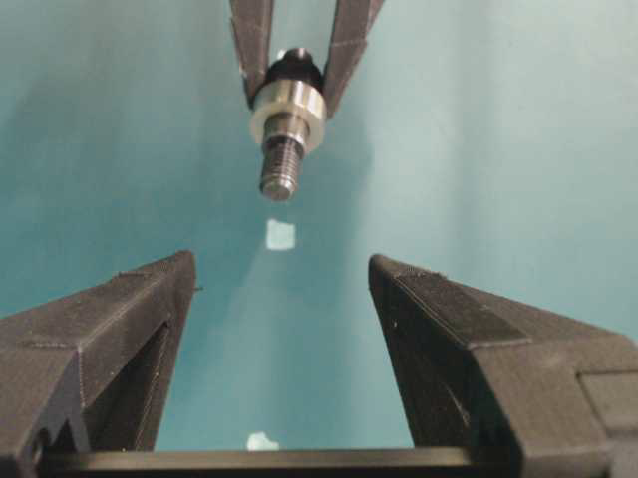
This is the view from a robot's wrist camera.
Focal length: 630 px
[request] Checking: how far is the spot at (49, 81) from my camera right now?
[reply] 27.5 cm
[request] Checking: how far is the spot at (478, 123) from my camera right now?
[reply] 29.3 cm
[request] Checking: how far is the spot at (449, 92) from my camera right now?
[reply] 29.5 cm
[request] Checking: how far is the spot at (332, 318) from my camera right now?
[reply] 27.2 cm
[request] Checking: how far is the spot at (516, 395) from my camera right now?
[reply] 7.1 cm
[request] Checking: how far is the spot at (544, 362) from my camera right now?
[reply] 7.6 cm
